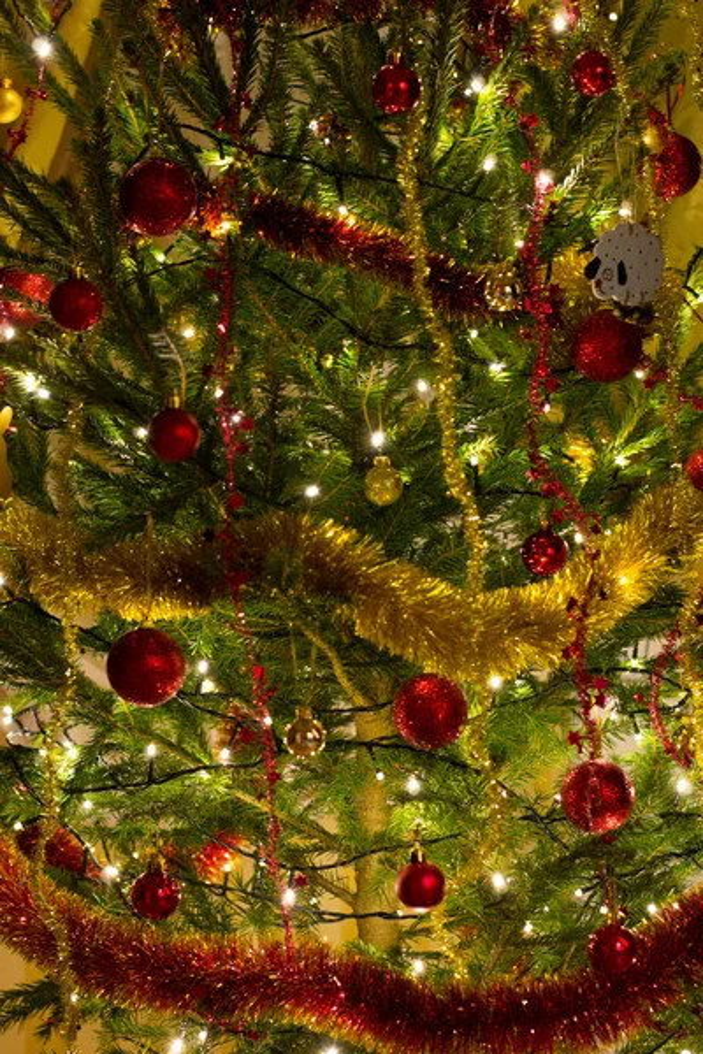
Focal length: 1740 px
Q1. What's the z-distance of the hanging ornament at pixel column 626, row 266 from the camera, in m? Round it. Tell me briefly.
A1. Estimated at 1.4 meters.

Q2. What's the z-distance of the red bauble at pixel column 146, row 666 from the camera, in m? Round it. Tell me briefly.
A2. Estimated at 1.3 meters.

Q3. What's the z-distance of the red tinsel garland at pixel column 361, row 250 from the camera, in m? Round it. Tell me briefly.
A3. Estimated at 1.4 meters.

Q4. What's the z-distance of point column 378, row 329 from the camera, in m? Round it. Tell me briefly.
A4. Estimated at 1.6 meters.

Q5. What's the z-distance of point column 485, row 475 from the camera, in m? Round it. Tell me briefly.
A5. Estimated at 1.6 meters.

